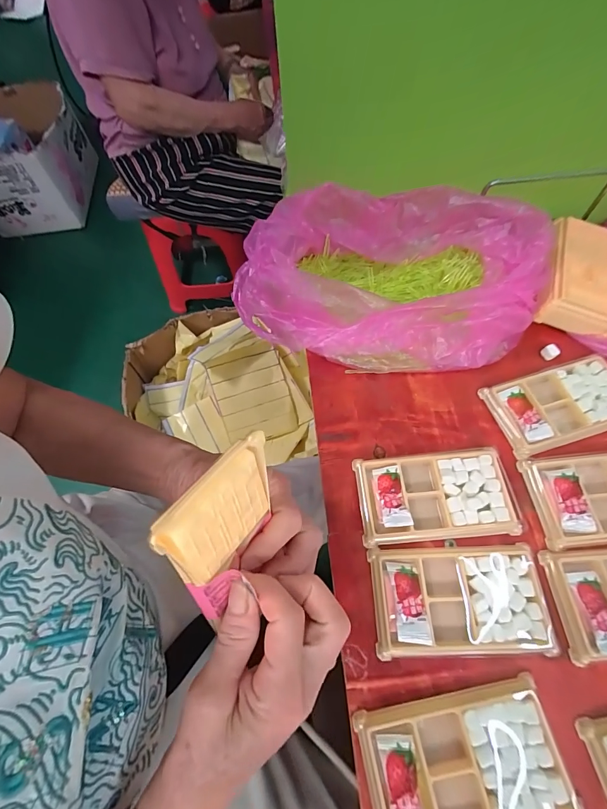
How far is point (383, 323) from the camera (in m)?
0.344
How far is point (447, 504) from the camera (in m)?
0.325
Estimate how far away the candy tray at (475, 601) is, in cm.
29.5
